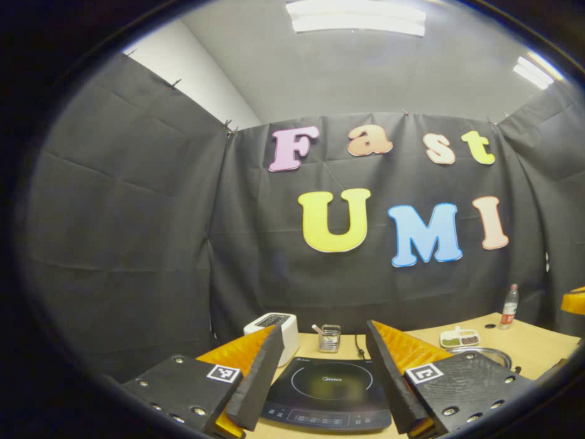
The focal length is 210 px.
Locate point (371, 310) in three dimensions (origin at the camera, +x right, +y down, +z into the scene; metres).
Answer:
(0.346, 0.475, 0.781)

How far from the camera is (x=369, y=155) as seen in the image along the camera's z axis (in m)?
1.007

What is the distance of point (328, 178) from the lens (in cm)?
102.8

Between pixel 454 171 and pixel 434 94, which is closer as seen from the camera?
pixel 454 171

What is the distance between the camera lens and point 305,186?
1.050 meters

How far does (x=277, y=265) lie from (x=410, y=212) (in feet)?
2.354

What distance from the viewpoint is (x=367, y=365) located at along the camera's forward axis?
407 mm

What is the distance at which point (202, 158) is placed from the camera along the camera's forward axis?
44.49 inches

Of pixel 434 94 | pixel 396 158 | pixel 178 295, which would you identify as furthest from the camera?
pixel 434 94

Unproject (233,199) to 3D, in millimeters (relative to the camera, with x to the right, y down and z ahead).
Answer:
(-345, -134, 1126)

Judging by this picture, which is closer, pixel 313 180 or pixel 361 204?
pixel 361 204

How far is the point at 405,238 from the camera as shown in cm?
82.6

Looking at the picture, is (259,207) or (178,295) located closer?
(178,295)

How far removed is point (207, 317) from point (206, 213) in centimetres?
64.3

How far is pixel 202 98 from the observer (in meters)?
1.568

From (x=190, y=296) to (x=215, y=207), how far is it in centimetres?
58.7

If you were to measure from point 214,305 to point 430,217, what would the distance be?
4.124 feet

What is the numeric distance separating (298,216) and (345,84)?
2180 mm

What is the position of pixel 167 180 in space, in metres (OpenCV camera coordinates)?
(-0.657, -0.230, 0.880)

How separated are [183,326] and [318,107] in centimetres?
296.5

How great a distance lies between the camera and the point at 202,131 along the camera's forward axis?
1154mm

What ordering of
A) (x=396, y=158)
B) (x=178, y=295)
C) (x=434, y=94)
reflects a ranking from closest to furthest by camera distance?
1. (x=178, y=295)
2. (x=396, y=158)
3. (x=434, y=94)

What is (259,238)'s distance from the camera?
102.1 cm
